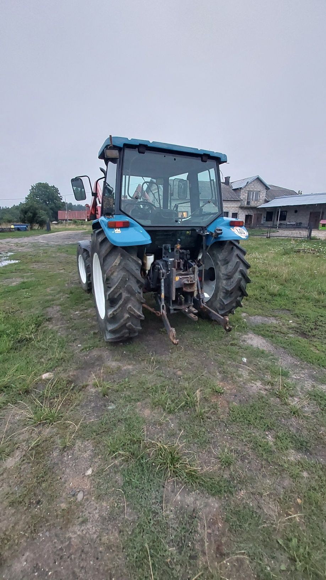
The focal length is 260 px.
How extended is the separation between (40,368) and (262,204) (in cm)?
3226

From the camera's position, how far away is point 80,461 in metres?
1.68

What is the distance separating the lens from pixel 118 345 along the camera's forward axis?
3084 mm

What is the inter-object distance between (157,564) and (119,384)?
52.7 inches

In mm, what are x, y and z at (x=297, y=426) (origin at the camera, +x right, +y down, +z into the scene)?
(1045, 1059, 1985)

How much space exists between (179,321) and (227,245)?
1257mm

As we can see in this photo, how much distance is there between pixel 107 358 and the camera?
2.84m

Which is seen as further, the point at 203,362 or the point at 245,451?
the point at 203,362

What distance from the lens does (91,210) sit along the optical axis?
511 centimetres

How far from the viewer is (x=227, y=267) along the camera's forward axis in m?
3.40

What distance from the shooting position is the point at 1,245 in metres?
13.5

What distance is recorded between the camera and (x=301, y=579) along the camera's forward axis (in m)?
1.16

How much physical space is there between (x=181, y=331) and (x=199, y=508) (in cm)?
212

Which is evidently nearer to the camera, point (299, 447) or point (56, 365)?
point (299, 447)

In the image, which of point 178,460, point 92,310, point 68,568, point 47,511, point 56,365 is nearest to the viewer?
point 68,568

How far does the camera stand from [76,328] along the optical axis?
11.6ft

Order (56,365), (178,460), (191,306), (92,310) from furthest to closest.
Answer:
(92,310) → (191,306) → (56,365) → (178,460)

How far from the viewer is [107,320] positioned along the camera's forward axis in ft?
9.57

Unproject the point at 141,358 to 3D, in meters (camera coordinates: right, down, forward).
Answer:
(-0.23, 0.76, 2.84)

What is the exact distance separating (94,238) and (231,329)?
2143 mm

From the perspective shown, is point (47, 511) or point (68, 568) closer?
point (68, 568)

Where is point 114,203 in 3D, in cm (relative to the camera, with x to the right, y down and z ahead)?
(-58, -105, 309)

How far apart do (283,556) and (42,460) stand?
1449 millimetres
